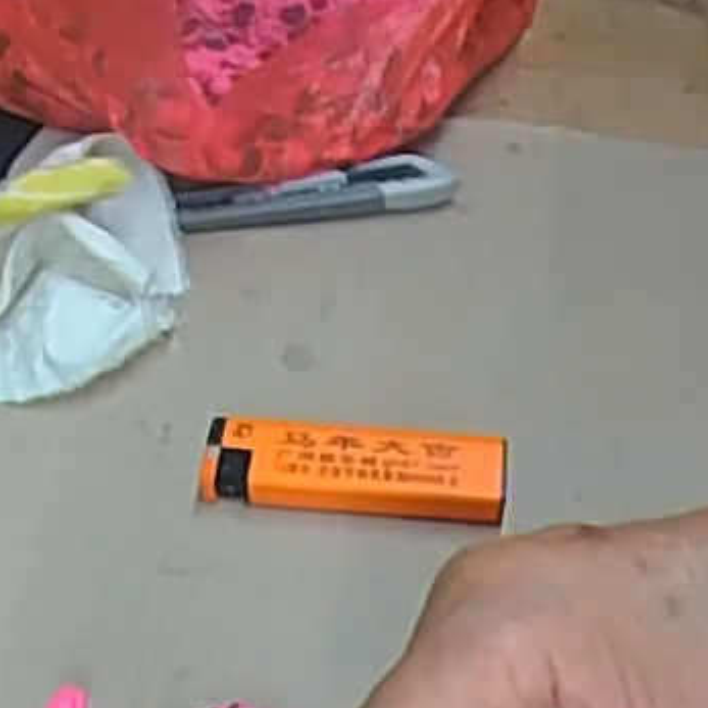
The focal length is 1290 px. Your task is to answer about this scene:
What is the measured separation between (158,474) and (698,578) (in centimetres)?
18.5

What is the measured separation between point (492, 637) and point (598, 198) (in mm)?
252

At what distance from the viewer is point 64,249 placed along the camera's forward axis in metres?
0.392

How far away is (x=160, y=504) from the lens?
13.91 inches

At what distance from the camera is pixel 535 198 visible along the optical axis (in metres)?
0.425

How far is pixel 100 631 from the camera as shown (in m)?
0.330

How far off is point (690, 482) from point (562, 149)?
0.135m

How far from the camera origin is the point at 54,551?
0.344 m

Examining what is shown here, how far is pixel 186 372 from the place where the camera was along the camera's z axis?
376 mm

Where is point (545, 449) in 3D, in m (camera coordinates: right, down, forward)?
(0.053, 0.026, 0.356)

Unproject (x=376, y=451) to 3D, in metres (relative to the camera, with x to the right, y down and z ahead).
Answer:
(0.006, 0.026, 0.347)

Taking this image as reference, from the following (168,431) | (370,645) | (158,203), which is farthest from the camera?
(158,203)

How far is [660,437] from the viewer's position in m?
0.366

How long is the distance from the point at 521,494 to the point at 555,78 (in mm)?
185

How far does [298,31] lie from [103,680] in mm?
223

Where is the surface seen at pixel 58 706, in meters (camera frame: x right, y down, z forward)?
(-0.070, 0.083, 0.312)

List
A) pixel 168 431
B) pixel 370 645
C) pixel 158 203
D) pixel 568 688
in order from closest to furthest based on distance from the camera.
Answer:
pixel 568 688 → pixel 370 645 → pixel 168 431 → pixel 158 203

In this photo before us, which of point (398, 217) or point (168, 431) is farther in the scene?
point (398, 217)

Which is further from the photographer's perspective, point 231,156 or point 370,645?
point 231,156

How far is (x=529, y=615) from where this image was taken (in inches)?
8.04

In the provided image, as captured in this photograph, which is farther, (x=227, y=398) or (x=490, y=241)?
(x=490, y=241)

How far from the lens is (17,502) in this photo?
1.160 feet

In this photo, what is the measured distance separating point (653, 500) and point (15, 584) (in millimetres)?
171
